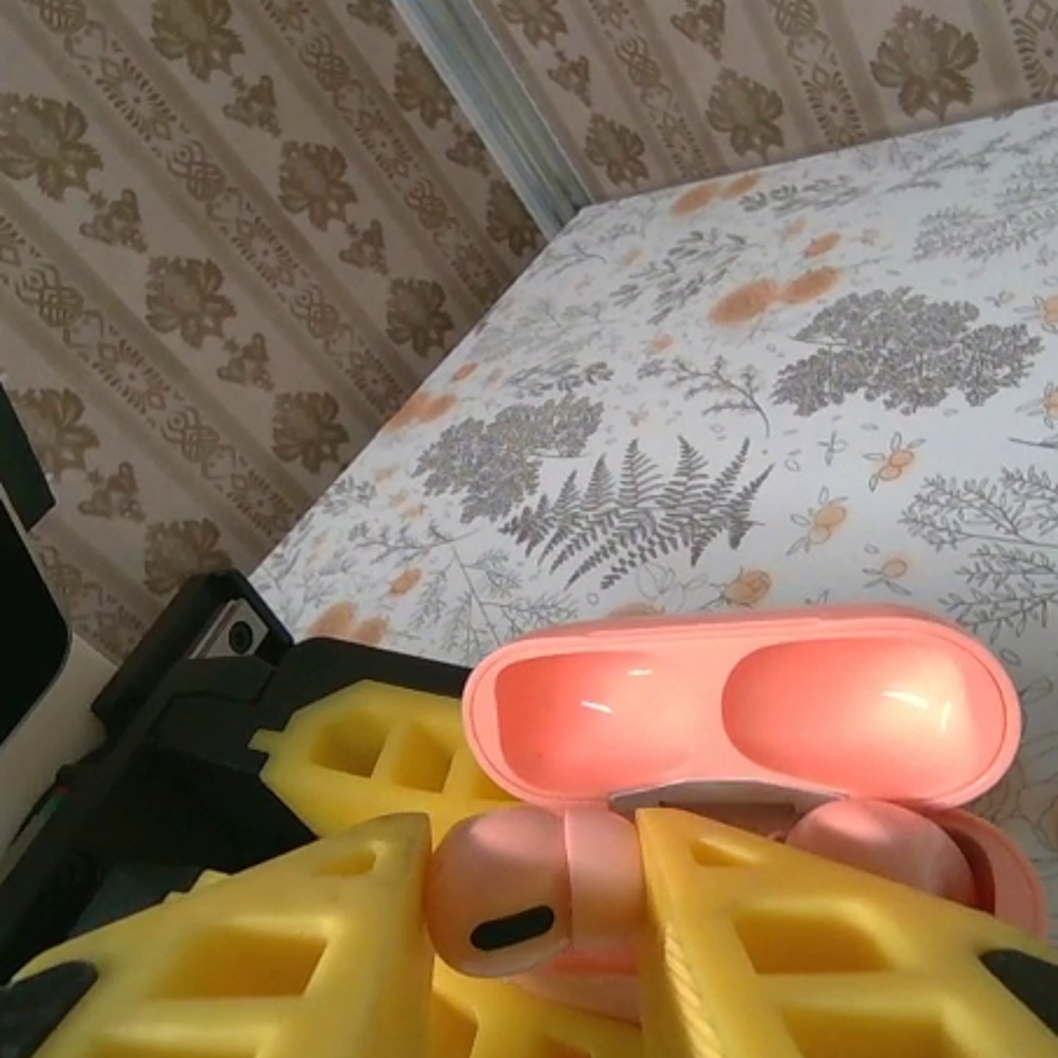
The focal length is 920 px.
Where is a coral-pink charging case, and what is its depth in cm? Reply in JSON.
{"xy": [825, 701], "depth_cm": 9.6}
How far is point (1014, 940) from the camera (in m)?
0.06
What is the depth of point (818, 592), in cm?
34.5
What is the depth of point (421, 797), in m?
0.12
